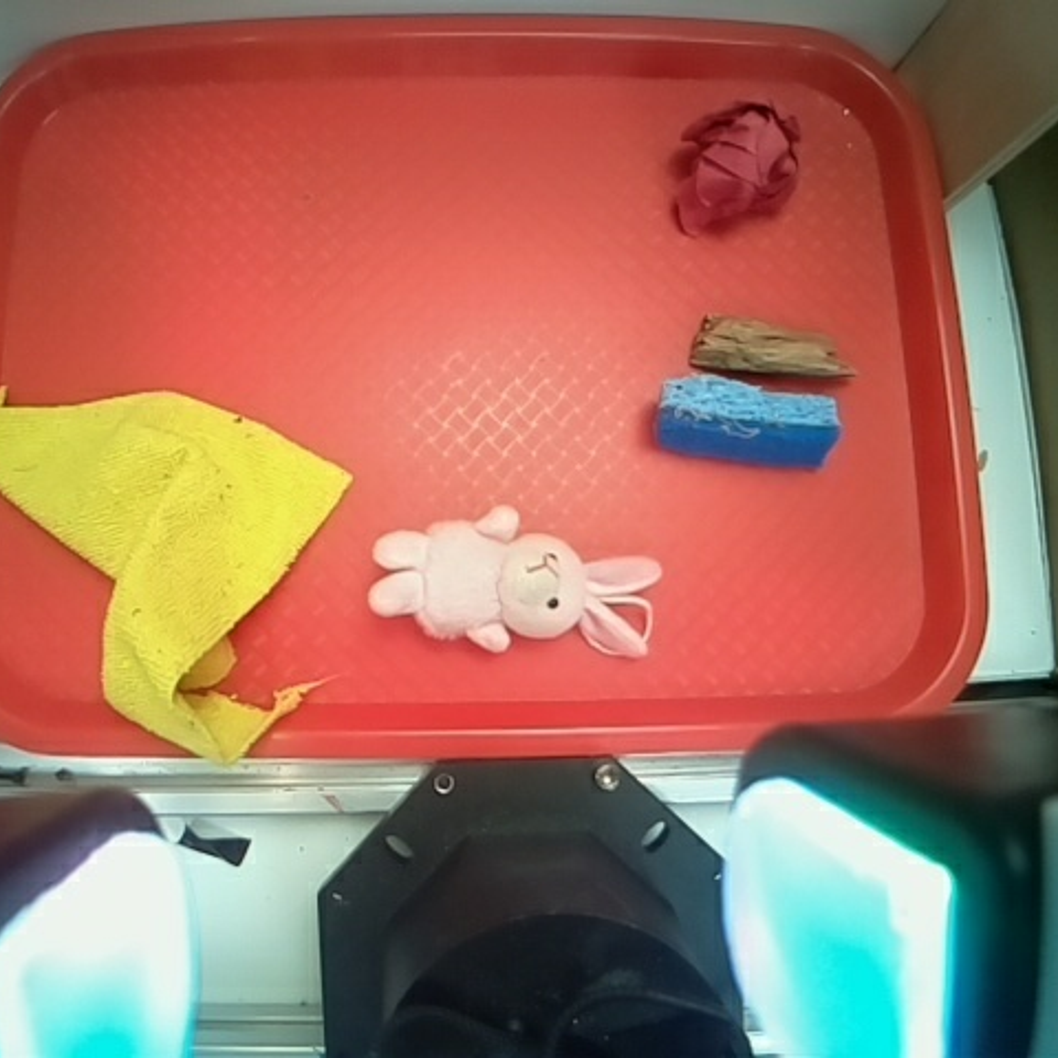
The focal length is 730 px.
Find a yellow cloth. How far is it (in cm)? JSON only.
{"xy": [162, 532], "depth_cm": 26.3}
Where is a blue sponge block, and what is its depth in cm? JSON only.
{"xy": [746, 422], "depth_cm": 27.4}
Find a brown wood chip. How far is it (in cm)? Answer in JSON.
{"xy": [768, 344], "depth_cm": 28.7}
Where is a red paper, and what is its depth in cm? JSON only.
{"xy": [739, 166], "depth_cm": 27.6}
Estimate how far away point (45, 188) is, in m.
0.293
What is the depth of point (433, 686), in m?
0.280
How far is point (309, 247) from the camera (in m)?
0.293
